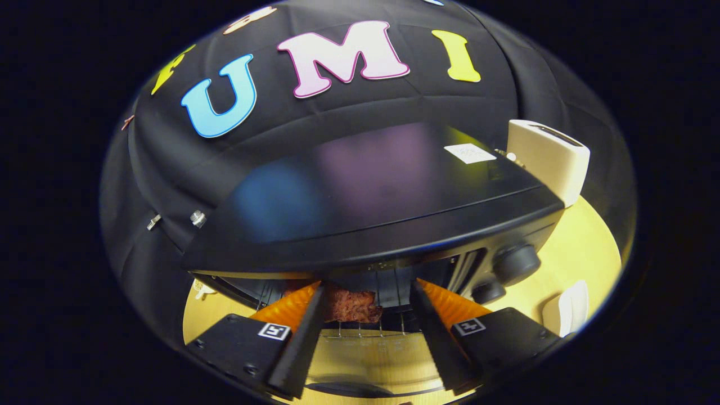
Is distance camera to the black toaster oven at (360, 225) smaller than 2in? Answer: no
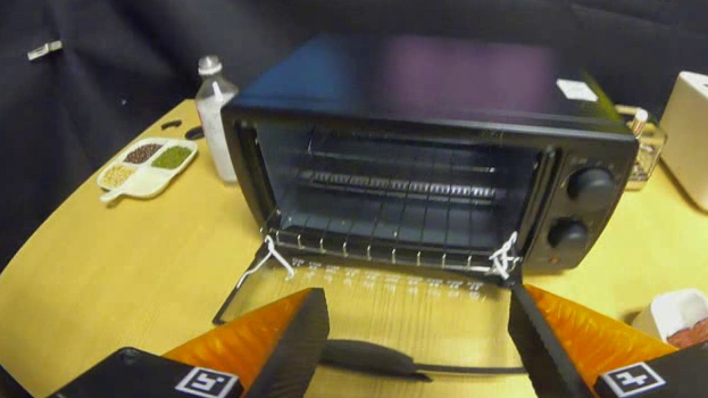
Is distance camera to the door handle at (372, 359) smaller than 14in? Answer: yes
